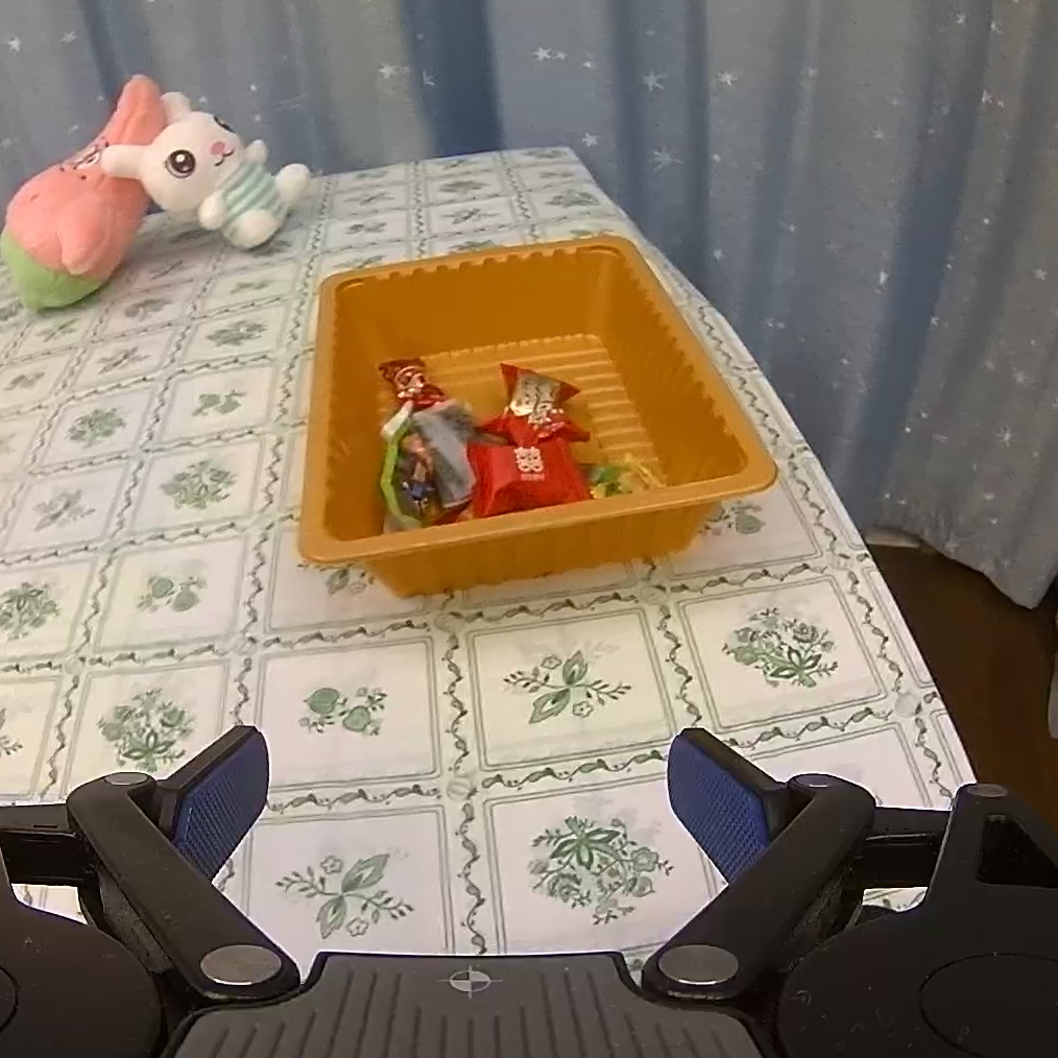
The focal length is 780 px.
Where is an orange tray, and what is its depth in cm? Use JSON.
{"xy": [583, 313], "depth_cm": 52.8}
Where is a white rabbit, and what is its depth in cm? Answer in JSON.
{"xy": [200, 167], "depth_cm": 64.1}
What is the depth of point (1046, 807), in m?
0.962
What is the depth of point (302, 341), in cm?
56.7
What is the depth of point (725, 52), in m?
0.749
